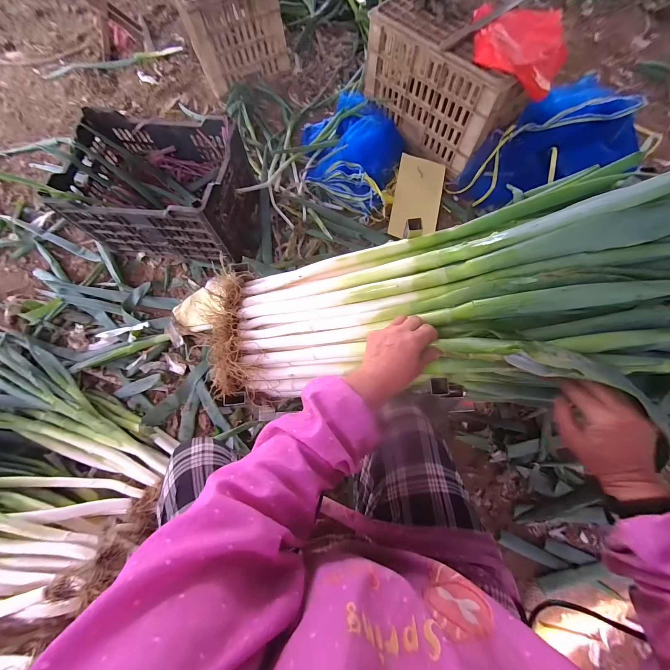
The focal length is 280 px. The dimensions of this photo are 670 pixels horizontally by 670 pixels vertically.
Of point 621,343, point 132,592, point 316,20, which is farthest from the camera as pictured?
point 316,20

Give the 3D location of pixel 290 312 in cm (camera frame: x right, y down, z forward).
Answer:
(-8.2, -4.3, 53.2)

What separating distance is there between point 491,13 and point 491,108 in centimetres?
30.4

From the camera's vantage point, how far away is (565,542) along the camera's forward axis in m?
0.707

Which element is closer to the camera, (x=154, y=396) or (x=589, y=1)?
(x=154, y=396)

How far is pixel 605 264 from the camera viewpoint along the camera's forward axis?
0.354m

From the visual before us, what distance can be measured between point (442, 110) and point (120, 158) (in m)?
1.028

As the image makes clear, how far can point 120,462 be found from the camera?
74.6 centimetres

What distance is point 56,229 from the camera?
992mm

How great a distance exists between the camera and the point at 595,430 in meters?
0.324

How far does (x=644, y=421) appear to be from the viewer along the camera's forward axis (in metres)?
0.316

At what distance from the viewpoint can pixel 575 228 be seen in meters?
0.350

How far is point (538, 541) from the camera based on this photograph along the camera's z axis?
716 millimetres

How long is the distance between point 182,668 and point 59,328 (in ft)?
3.564

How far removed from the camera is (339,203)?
991mm

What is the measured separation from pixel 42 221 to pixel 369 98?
122.8 centimetres

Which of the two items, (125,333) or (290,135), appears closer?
(125,333)

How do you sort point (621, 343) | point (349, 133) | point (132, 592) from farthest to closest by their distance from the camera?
point (349, 133)
point (621, 343)
point (132, 592)

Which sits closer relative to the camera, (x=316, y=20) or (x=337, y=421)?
(x=337, y=421)

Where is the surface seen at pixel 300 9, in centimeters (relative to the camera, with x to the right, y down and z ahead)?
(-15.5, -144.4, 126.1)

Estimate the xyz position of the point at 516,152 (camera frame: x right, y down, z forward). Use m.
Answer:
(0.595, -0.597, 0.931)

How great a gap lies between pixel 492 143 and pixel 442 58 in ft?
0.903

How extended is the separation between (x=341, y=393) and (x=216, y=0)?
137.2cm
